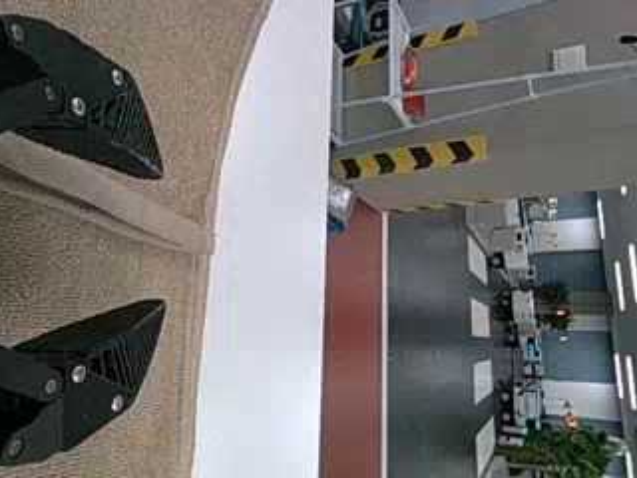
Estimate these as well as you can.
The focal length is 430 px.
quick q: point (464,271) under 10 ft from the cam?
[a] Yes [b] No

b

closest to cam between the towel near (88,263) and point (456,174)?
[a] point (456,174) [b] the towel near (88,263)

b

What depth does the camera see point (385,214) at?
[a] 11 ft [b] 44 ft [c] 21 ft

a

